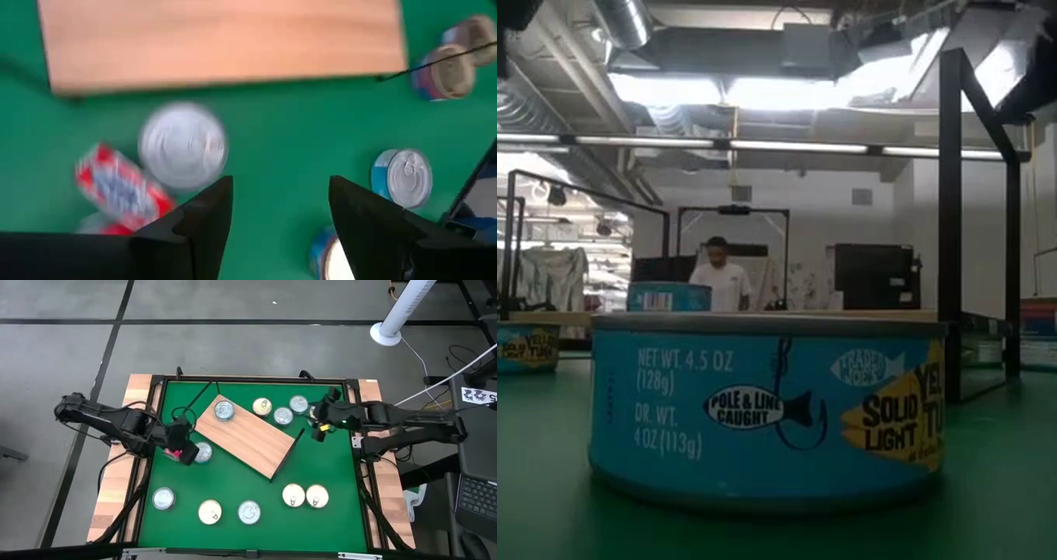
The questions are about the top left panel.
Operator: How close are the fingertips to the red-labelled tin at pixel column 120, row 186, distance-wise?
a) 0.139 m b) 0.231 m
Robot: a)
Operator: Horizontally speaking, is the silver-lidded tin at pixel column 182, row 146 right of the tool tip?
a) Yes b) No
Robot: b)
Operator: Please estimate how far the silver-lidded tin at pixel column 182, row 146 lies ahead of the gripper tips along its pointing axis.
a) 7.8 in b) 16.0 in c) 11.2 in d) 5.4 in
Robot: d)
